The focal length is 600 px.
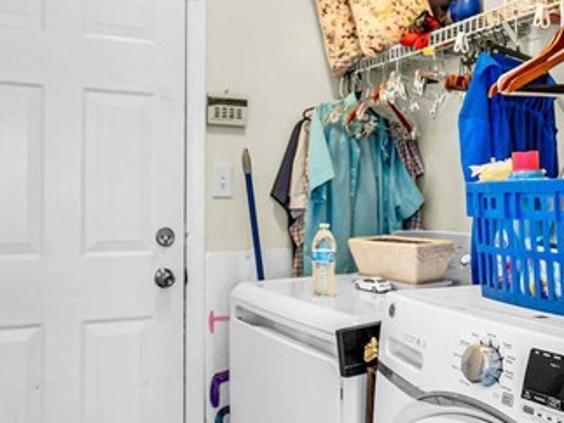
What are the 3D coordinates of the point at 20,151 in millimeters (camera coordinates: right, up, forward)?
(-806, 186, 1811)

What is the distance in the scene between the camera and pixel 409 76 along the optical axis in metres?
2.20

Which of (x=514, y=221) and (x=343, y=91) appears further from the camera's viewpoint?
(x=343, y=91)

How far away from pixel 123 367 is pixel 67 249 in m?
0.43

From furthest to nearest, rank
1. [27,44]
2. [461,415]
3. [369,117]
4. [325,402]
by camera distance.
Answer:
[369,117] → [27,44] → [325,402] → [461,415]

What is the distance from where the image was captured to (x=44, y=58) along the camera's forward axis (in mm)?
1831

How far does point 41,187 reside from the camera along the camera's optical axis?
6.02 feet

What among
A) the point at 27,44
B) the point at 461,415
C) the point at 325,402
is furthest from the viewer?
the point at 27,44

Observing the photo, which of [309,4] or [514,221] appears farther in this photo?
[309,4]

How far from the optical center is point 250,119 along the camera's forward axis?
2.15 m

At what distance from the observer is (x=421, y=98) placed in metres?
2.21

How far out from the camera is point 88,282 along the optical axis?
1.90m

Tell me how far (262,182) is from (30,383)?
1.01m

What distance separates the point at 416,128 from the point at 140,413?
4.70ft

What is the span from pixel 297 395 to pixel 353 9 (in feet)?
4.38

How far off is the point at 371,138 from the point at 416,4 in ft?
1.62

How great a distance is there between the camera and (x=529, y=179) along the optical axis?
1.09m

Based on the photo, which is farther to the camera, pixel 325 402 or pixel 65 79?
pixel 65 79

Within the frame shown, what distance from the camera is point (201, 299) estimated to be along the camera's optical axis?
205cm

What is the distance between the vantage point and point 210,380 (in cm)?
207

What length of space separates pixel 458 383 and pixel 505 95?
0.70m

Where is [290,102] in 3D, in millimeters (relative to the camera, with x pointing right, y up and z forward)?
(31, 407, 2219)

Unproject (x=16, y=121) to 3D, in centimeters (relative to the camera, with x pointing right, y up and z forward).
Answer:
(-82, 28, 180)
